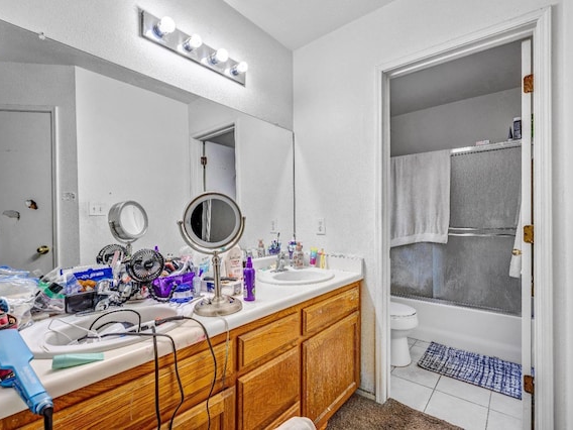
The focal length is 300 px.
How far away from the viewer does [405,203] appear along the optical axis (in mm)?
3131

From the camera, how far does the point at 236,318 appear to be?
3.55ft

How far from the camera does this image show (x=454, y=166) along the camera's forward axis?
9.51 ft

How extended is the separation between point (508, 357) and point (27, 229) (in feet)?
10.5

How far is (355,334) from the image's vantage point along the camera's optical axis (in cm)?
183

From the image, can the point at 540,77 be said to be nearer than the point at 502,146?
Yes

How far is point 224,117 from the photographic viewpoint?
1834mm

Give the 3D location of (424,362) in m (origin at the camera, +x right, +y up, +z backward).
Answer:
(1.10, -1.17, -2.34)

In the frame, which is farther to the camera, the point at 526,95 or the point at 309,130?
the point at 309,130

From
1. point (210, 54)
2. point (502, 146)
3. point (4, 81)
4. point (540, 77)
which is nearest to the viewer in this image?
point (4, 81)

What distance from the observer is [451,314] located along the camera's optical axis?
266 cm

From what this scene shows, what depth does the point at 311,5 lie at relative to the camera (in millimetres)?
1810

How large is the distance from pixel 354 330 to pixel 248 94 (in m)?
1.66

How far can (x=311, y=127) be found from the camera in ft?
7.13

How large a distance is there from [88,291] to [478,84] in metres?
3.24

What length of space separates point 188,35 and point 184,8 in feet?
0.45

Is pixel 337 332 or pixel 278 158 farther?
pixel 278 158

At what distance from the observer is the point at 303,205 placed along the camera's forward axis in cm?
222

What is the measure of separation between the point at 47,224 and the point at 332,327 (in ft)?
4.55

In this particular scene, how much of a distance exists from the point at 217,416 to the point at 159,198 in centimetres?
100

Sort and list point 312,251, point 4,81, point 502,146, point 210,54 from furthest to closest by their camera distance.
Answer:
point 502,146 > point 312,251 > point 210,54 > point 4,81

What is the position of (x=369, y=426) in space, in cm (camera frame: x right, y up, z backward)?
(46, -115, -162)

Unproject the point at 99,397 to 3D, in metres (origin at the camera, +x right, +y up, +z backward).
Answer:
(-0.47, -0.46, -0.76)
